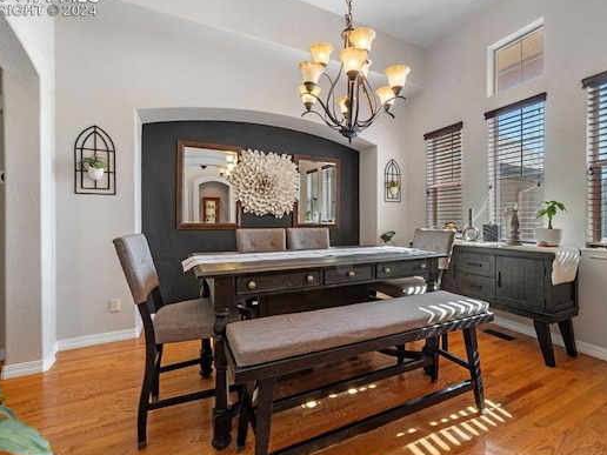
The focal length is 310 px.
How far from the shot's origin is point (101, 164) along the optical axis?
3.05 m

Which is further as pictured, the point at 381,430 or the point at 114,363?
the point at 114,363

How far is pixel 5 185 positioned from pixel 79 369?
1.52m

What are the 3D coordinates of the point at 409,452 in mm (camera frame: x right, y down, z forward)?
(558, 1163, 1581)

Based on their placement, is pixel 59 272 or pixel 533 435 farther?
pixel 59 272

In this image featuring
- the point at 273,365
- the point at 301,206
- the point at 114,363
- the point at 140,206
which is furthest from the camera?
the point at 301,206

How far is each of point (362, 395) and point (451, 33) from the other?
4.31m

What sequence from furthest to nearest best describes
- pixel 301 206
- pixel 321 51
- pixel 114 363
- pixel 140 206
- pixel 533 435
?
pixel 301 206 → pixel 140 206 → pixel 114 363 → pixel 321 51 → pixel 533 435

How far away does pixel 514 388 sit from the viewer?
2.08 metres

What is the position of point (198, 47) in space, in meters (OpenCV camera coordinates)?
(-1.12, -1.95, 3.47)

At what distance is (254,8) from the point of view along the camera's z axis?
329 centimetres

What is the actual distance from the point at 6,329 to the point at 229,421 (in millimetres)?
2032

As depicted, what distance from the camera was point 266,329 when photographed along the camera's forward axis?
1550mm

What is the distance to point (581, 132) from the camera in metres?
2.53

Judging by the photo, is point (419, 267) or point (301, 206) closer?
point (419, 267)

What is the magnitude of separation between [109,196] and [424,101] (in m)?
4.05

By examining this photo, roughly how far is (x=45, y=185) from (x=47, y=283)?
2.65 feet

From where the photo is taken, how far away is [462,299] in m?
2.00

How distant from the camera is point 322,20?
3.63m

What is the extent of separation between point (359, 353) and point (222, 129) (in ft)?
11.1

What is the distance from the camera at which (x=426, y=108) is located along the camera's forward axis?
4282mm

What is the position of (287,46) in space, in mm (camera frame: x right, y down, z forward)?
(-156, -1988, 3439)

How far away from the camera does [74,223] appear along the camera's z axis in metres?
3.06
